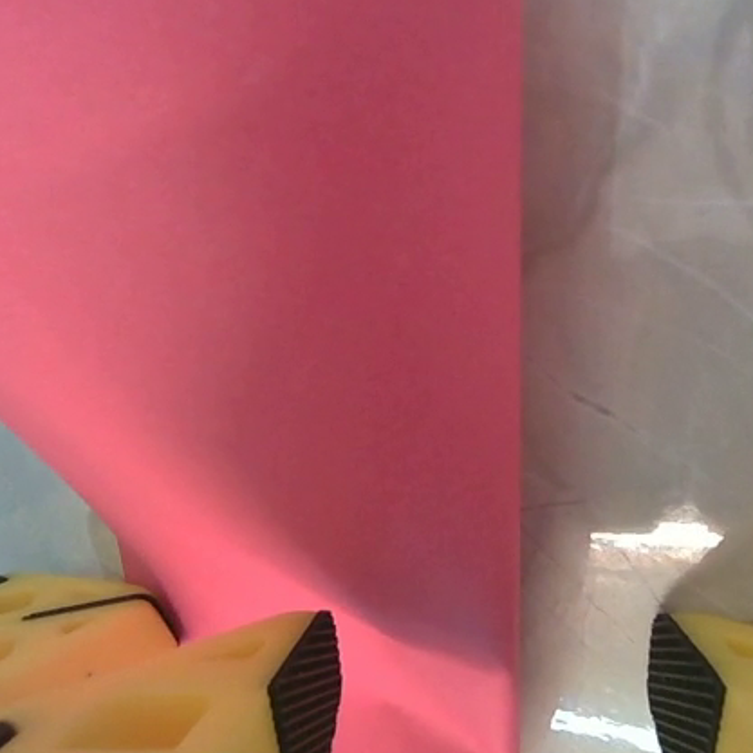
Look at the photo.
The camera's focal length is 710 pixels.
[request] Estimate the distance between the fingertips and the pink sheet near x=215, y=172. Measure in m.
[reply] 0.07m
